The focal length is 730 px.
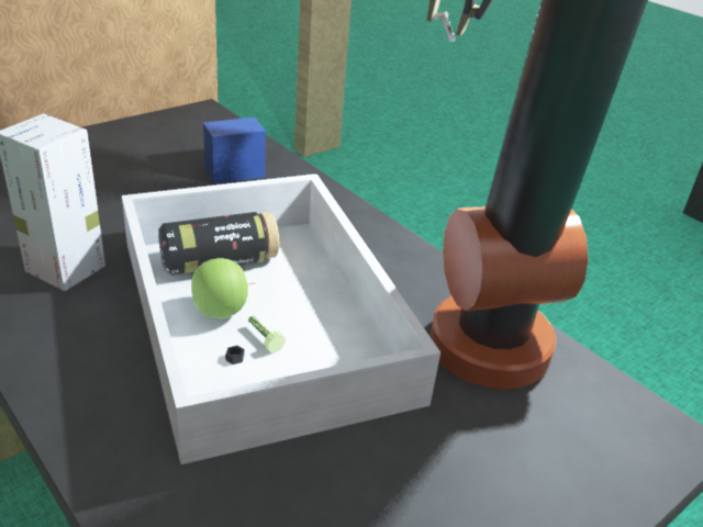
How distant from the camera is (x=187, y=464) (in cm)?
68.3

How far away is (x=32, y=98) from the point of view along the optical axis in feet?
3.82

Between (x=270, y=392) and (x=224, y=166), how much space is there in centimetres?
52.5

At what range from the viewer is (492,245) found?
2.356 feet

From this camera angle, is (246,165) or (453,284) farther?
(246,165)

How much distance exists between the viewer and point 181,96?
52.68 inches

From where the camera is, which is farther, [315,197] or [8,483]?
[8,483]

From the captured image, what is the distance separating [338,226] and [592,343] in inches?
48.76

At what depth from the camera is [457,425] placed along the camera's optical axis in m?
0.75

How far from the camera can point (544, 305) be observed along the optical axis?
2.06 m

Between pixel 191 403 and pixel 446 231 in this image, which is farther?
pixel 446 231

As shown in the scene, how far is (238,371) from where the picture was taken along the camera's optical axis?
2.577 ft

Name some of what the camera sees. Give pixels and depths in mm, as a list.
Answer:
- jar [218,240]: 894 mm
- block [234,149]: 1101 mm
- bolt [270,337]: 801 mm
- box [53,199]: 811 mm

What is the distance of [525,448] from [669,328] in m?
1.47

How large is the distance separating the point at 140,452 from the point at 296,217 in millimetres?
433

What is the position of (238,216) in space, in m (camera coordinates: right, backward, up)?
(-0.141, -0.919, 0.059)

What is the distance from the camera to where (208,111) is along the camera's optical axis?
1335 mm

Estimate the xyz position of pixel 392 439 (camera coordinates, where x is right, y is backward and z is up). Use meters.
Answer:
(0.041, -0.728, -0.175)
